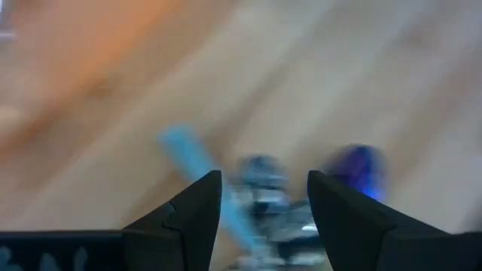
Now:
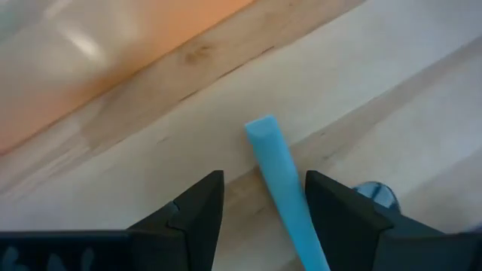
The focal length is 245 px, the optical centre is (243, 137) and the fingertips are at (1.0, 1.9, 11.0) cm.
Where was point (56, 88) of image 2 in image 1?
out of view
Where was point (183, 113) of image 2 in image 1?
[107, 138]
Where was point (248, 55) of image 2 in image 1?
[147, 82]
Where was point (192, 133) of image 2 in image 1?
[120, 152]
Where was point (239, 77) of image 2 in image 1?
[145, 101]
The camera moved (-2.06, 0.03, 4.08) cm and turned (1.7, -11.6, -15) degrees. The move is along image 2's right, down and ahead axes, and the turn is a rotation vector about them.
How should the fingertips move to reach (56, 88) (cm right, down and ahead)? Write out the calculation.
Same point in image 1: out of view, so can't triangulate
Depth ≈ 10.9 cm
Right of the camera ≈ -8.5 cm
Down from the camera ≈ -2.2 cm
From the fingertips = (right, down, depth) − fingertips = (-8.5, -2.2, 10.9) − (1.0, 1.9, 11.0) = (-9.5, -4.1, -0.1) cm
Between the fingers? no
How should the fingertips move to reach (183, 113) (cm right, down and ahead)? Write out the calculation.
Same point in image 1: (107, 138)
Lens distortion: small, but there's too little parallax to triangulate reliably
Depth ≈ 11.8 cm
Right of the camera = (x − centre x) × depth / focal length = (183 − 243) × 11.8 / 245 = -2.9 cm
Down from the camera = (y − centre y) × depth / focal length = (113 − 137) × 11.8 / 245 = -1.2 cm
From the fingertips = (right, down, depth) − fingertips = (-2.9, -1.2, 11.8) − (1.0, 1.9, 11.0) = (-3.9, -3.1, 0.8) cm
Between the fingers? no
